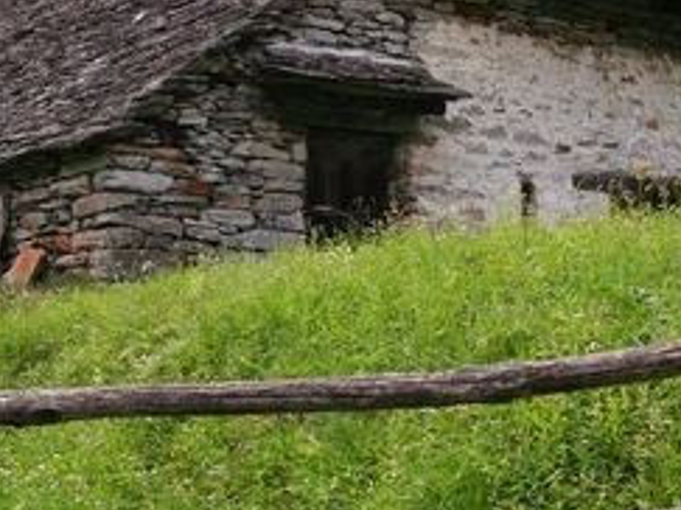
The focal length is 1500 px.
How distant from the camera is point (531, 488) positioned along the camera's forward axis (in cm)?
632

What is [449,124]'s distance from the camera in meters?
14.4

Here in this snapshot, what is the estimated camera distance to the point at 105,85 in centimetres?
1402

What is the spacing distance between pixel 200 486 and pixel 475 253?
3185 millimetres

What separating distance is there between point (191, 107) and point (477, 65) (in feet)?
9.83

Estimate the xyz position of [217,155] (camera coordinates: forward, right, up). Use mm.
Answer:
(13517, -1114, 899)

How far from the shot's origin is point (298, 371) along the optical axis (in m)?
8.34

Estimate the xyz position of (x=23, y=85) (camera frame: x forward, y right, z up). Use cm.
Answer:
(1600, -341, 182)

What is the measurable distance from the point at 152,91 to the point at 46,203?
1.69m

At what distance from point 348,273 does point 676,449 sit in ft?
12.5

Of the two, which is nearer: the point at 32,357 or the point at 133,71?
the point at 32,357

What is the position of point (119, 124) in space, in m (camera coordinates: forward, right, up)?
(12.74, -1.89, 1.11)

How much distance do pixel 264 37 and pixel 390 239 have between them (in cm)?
283

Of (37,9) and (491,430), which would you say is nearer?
(491,430)

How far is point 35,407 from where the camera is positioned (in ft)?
18.4

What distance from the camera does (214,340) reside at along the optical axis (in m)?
9.22

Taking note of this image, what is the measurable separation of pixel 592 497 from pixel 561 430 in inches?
16.2

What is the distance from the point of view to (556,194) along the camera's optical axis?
14973 mm

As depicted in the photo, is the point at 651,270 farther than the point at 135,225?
No

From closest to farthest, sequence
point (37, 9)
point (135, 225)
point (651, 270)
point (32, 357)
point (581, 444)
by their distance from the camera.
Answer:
point (581, 444) → point (651, 270) → point (32, 357) → point (135, 225) → point (37, 9)

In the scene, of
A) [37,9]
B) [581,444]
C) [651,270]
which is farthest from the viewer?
[37,9]

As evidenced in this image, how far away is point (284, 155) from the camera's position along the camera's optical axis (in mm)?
13895

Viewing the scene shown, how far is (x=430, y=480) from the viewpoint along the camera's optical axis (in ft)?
21.3
